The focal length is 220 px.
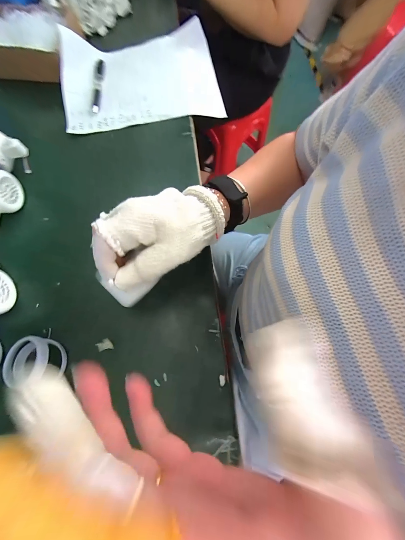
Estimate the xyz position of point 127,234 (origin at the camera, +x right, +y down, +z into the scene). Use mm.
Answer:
(-66, -31, 193)

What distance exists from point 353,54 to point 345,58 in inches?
1.89

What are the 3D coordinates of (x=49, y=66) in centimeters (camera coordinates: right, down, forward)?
(-28.4, -37.8, 40.7)

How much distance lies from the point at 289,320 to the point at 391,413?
0.264 ft

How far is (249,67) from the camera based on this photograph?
0.630m

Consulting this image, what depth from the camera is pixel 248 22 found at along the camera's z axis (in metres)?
0.558

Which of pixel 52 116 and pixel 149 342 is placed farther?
pixel 52 116

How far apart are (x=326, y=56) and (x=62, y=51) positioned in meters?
1.871

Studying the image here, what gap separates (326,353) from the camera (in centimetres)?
16.1

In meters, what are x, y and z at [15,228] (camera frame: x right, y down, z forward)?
(-0.282, -0.063, 0.329)

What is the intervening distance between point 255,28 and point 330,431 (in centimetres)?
85.4

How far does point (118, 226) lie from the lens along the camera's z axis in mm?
188

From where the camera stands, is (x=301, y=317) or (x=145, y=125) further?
(x=145, y=125)

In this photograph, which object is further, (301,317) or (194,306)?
(194,306)

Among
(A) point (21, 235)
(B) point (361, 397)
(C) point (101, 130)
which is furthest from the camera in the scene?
(C) point (101, 130)

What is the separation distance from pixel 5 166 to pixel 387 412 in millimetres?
534

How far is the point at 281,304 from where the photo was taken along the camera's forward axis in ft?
0.647

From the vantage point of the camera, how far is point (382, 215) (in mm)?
146

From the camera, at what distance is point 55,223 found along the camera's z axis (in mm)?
352

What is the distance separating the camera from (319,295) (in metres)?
0.171

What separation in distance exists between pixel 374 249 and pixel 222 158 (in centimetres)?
97.6

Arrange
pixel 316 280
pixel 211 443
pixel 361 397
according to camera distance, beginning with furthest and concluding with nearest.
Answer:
pixel 211 443 → pixel 316 280 → pixel 361 397

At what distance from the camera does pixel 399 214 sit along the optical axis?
5.50 inches
